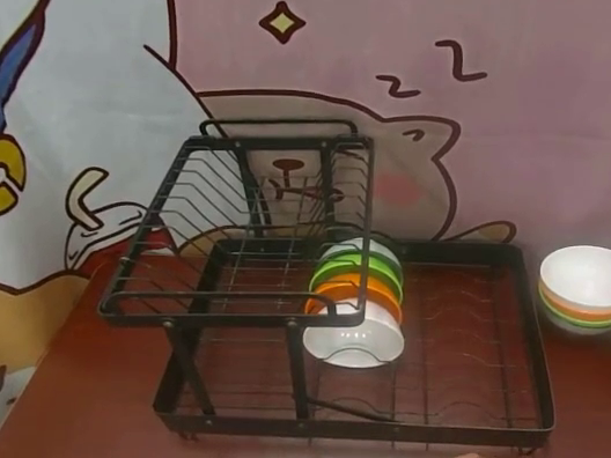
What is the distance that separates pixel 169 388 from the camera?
574 millimetres

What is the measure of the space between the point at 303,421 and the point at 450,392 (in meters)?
0.180

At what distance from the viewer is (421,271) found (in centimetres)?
73.3

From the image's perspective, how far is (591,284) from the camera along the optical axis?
0.580 m

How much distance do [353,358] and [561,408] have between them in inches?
10.03

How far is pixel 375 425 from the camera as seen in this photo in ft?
1.691

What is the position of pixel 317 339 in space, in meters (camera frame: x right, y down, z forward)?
(0.014, 0.142, 0.617)

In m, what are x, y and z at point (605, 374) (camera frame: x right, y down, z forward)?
(0.370, 0.198, 0.608)

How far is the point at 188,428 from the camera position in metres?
0.578

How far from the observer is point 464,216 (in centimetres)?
67.3

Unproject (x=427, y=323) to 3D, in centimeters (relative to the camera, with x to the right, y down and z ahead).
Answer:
(15.7, 13.4, 66.5)

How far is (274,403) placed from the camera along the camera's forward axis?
0.610 meters

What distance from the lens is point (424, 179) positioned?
24.68 inches

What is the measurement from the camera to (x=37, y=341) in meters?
0.708
